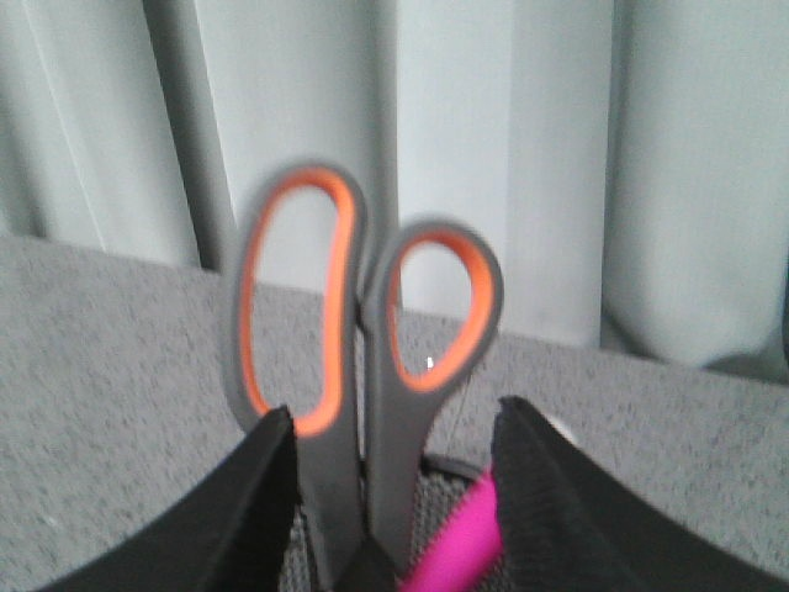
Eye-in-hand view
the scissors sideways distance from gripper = 1.2 cm to the left
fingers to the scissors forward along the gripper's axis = 2.4 cm
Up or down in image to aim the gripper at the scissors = down
